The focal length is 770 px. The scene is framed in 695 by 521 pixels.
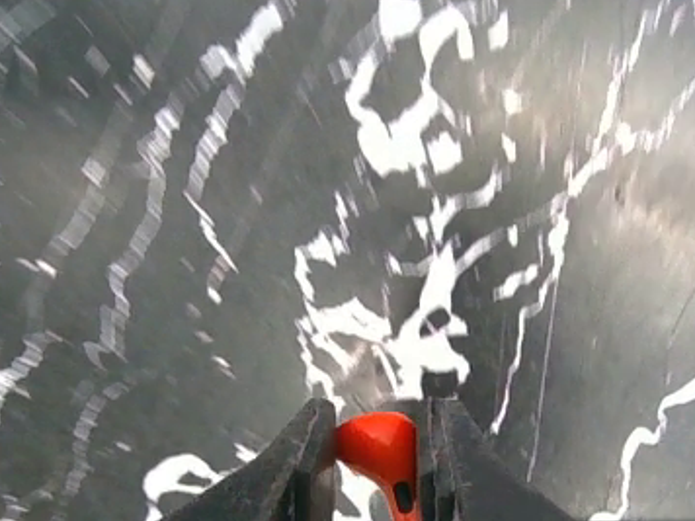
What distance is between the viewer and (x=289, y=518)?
0.287 feet

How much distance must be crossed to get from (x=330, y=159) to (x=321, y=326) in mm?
42

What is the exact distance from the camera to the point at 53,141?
210 millimetres

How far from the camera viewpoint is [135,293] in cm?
20.9

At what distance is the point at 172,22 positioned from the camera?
0.20 m

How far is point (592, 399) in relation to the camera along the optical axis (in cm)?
18.4

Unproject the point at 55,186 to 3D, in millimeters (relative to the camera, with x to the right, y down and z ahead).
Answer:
(-76, -19, 211)

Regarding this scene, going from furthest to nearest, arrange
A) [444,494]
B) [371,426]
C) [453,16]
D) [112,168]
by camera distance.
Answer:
1. [112,168]
2. [453,16]
3. [371,426]
4. [444,494]

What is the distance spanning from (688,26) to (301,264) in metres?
0.11

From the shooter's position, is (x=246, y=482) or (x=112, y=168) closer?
(x=246, y=482)

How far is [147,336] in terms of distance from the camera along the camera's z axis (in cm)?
21.0

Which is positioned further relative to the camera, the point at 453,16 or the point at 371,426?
the point at 453,16

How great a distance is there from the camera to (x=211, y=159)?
0.20 meters

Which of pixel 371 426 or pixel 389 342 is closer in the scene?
pixel 371 426

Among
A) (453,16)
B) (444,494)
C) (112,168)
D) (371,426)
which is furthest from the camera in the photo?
(112,168)

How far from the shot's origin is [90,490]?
8.60 inches

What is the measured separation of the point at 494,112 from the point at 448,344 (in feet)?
0.19

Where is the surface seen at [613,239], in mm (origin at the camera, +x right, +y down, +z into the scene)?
(64, -5, 179)

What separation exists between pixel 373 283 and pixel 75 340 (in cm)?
8.5

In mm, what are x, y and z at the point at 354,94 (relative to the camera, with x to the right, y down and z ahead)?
(2, -40, 191)

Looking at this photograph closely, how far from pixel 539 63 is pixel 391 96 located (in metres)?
0.04

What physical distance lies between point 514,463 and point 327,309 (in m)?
0.06

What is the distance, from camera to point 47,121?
0.689 feet
